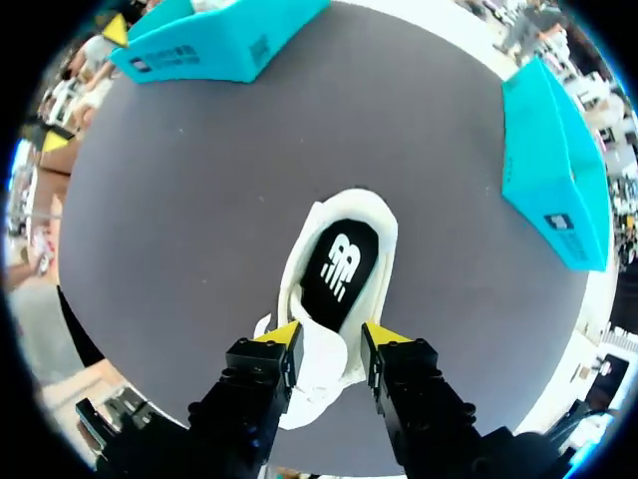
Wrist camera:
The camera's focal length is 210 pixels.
Out of the black insole at x=341, y=261 and point x=478, y=220, closest to the camera is the black insole at x=341, y=261.
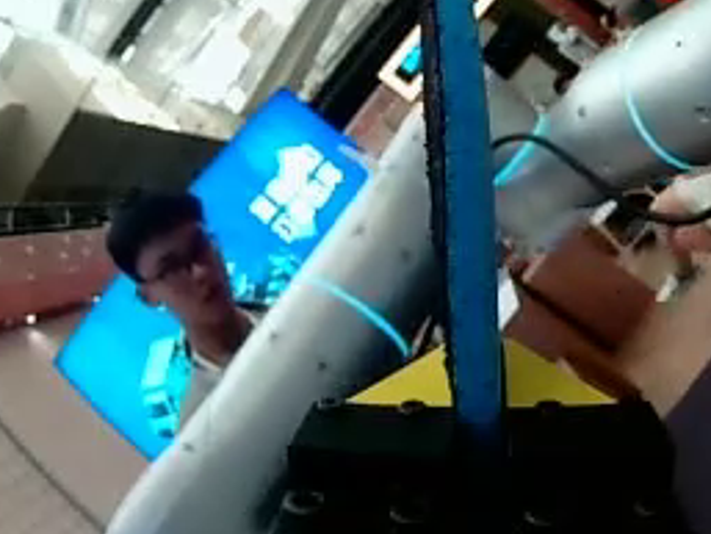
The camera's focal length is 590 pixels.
Out of point x=607, y=319 and point x=6, y=78, closest to the camera is point x=607, y=319.
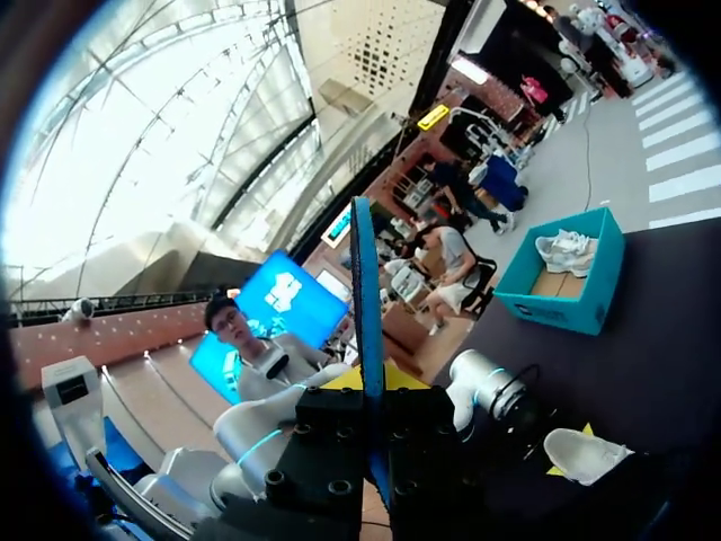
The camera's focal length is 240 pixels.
Out of point x=493, y=201 and point x=481, y=276, closest to the camera is point x=481, y=276.
